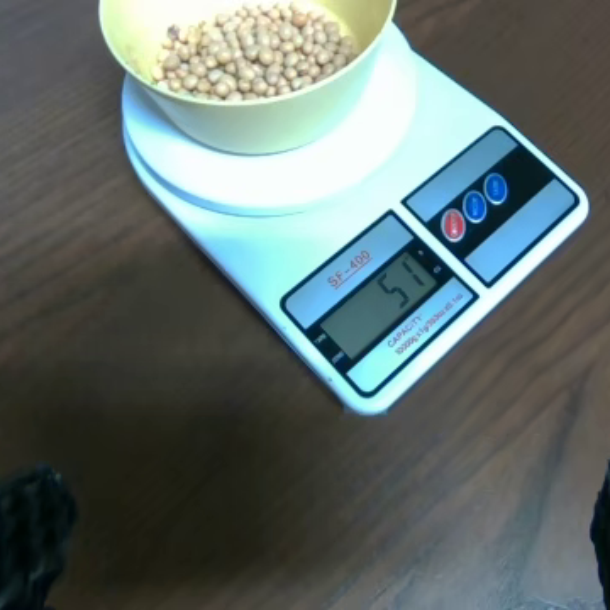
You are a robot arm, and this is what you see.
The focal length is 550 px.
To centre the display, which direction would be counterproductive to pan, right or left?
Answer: Left.
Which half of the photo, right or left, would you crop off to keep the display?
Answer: Left.
